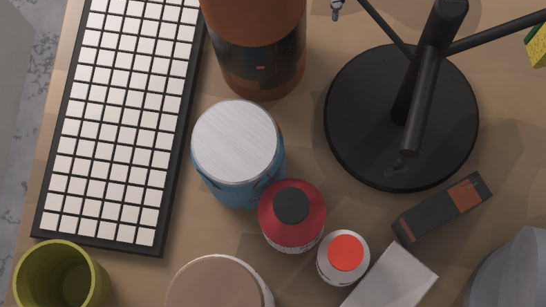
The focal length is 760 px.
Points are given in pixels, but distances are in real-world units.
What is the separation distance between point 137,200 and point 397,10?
1.073 feet

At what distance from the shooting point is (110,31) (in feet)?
2.549

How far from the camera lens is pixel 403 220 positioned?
660 millimetres

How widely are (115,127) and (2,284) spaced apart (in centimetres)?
82.8

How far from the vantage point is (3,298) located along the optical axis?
4.720 ft

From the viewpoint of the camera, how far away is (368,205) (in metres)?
0.741

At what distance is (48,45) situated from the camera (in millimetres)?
1550

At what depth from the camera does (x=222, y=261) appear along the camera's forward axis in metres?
0.581

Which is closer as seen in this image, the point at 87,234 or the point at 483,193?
the point at 483,193

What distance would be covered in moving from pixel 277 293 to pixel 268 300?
13.4cm

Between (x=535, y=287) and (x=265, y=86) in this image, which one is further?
(x=265, y=86)

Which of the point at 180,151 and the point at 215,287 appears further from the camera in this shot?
the point at 180,151

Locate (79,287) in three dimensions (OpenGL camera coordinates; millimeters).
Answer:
(-186, -128, -730)

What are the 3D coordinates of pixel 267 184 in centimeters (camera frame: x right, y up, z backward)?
(-0.5, -2.7, -65.9)

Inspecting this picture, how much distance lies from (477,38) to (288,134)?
0.804 feet

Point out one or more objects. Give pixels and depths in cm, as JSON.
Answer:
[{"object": "bottle", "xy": [292, 216], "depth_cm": 61.8}, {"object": "box", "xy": [441, 209], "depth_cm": 65.3}, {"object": "jar", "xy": [238, 152], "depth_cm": 63.0}]

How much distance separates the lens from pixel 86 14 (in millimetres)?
782

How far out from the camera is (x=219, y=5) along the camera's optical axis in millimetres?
549
